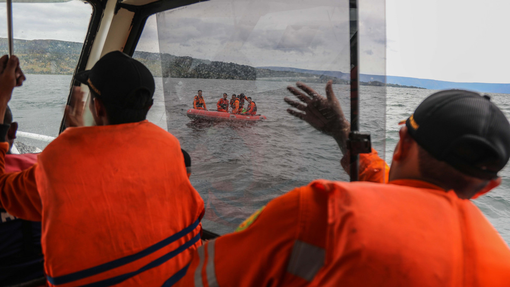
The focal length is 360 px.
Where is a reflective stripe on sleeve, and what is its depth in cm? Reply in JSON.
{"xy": [306, 260], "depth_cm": 69.8}
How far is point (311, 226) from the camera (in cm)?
69.8
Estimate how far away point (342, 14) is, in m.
1.57
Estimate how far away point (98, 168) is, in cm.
101.3
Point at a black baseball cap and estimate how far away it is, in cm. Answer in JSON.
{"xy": [117, 77], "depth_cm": 114.0}
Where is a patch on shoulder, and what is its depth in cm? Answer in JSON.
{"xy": [249, 220], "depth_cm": 78.3}
